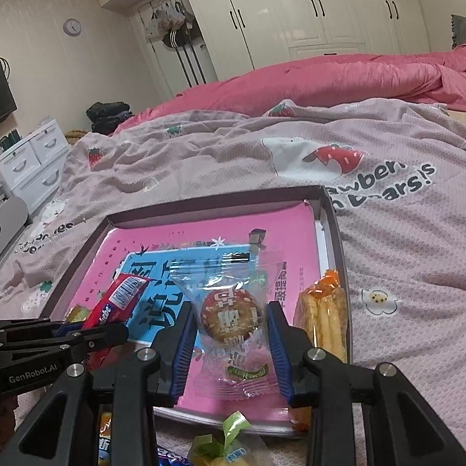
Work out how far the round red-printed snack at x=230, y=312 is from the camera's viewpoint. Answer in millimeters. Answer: 114mm
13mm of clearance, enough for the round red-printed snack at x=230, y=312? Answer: no
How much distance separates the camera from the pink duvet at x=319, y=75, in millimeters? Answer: 517mm
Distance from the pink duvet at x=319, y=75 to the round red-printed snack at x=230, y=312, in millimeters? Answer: 688mm
